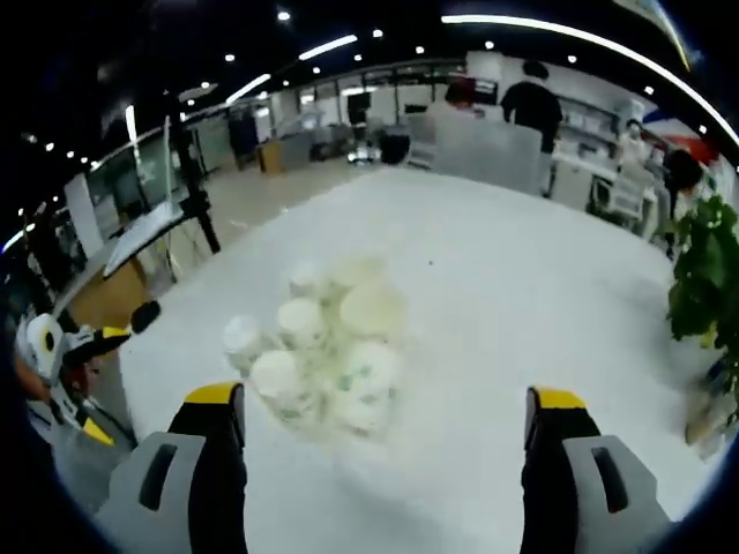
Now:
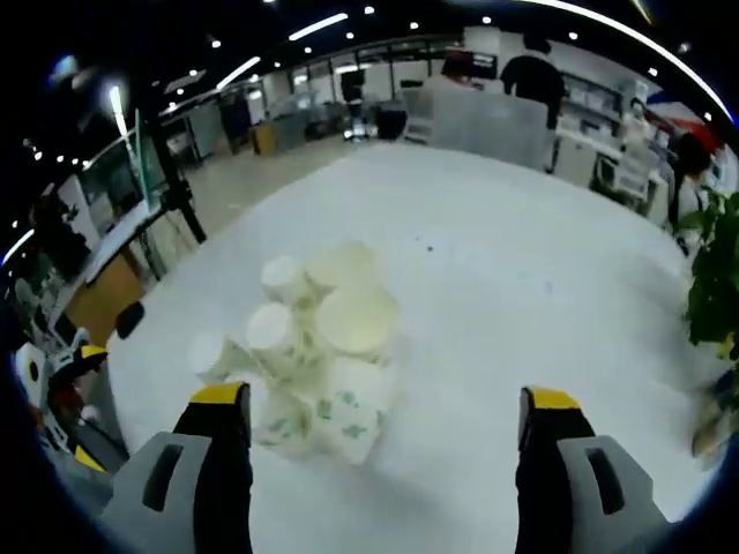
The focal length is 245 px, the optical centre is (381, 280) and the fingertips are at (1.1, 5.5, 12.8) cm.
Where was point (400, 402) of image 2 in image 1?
[405, 390]
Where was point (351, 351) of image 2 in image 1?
[368, 337]
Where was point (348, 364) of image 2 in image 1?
[363, 350]
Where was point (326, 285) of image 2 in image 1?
[345, 286]
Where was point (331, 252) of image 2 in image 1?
[344, 263]
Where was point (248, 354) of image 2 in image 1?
[273, 341]
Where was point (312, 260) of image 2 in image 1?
[328, 269]
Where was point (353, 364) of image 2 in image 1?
[369, 349]
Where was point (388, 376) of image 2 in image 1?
[396, 369]
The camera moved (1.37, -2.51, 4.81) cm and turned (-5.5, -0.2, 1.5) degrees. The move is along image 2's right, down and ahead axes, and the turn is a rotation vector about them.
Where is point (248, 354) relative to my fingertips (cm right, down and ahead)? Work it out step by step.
Same point in image 1: (273, 341)
Lens distortion: too large to triangulate
Depth by eye ≈ 19.3 cm
Right of the camera ≈ -12.1 cm
Down from the camera ≈ 6.8 cm
From the fingertips = (right, down, depth) − fingertips = (-12.1, 6.8, 19.3) − (1.1, 5.5, 12.8) = (-13.2, 1.3, 6.5) cm
Would closing now pinch that exact spot? no
